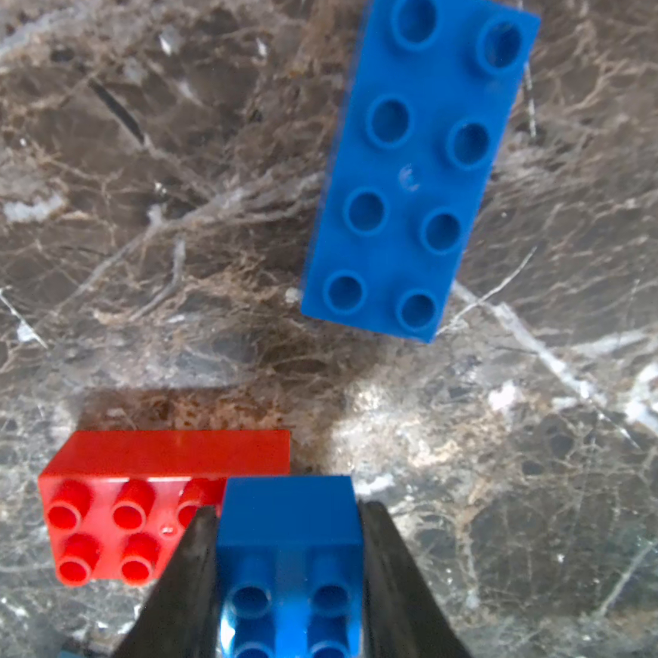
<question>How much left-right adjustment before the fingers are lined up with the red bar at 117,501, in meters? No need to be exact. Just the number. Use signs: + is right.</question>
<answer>-0.04</answer>
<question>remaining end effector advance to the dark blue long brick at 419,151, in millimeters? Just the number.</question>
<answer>22</answer>
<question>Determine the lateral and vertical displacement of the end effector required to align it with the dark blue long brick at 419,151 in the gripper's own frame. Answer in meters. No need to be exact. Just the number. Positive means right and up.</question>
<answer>0.03, 0.08</answer>
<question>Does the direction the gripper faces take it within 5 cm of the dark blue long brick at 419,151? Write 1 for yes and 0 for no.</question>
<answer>0</answer>
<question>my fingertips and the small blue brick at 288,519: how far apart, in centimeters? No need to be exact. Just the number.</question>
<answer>1</answer>
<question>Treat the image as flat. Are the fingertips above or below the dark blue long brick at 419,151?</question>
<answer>below</answer>
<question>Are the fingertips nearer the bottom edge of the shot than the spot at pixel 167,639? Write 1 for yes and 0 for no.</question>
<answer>0</answer>
